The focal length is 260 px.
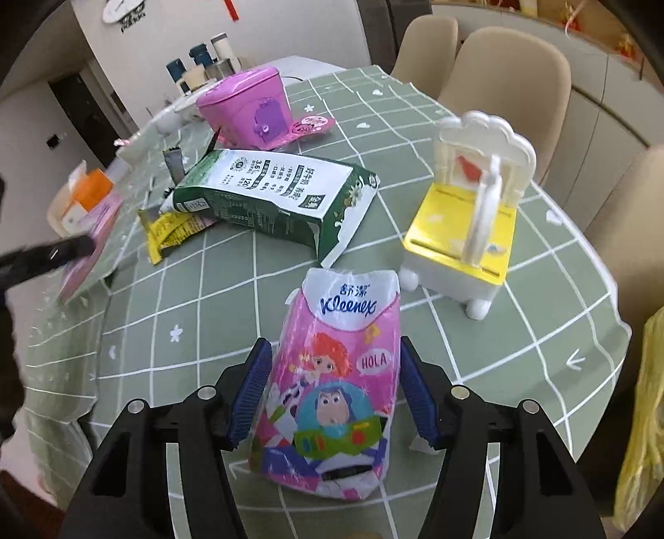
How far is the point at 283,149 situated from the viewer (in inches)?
9.75

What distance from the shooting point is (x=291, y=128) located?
0.786 ft

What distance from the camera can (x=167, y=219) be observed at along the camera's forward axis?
19.9 centimetres

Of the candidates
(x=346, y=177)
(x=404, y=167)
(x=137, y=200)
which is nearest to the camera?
(x=346, y=177)

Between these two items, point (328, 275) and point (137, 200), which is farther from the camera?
point (137, 200)

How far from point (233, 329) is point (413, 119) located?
26.8 cm

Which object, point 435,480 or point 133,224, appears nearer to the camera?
point 435,480

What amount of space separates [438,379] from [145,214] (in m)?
0.287

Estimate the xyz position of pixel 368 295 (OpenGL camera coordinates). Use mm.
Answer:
(16, -8, -119)

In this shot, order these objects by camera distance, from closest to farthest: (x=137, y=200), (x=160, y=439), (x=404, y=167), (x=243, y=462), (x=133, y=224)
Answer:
(x=160, y=439)
(x=243, y=462)
(x=404, y=167)
(x=133, y=224)
(x=137, y=200)

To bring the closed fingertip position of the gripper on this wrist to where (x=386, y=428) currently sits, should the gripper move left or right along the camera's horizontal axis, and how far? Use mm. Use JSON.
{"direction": "right", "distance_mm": 20}

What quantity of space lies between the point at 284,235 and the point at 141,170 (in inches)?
18.11

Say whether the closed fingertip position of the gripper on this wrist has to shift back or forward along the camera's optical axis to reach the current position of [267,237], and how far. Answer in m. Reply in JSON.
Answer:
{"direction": "forward", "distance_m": 0.053}

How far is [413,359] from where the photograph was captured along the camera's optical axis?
0.095m

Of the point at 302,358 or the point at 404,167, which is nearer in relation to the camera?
the point at 302,358

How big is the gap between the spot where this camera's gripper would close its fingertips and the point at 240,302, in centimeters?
7.1

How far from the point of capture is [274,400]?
0.320ft

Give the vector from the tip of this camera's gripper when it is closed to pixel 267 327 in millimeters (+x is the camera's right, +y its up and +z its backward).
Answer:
(-40, 8, -16)

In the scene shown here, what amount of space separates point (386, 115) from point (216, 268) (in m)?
0.240

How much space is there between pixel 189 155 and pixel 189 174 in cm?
21.4

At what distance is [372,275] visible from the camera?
12.5 cm

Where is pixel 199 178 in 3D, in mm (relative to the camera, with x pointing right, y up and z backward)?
(-104, 78, -170)

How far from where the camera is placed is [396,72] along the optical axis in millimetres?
900

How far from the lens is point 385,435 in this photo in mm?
85

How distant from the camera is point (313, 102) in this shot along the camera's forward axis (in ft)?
1.020

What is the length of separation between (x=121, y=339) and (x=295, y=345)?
18.9 centimetres

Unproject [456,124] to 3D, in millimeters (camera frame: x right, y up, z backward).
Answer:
(60, 74, -98)
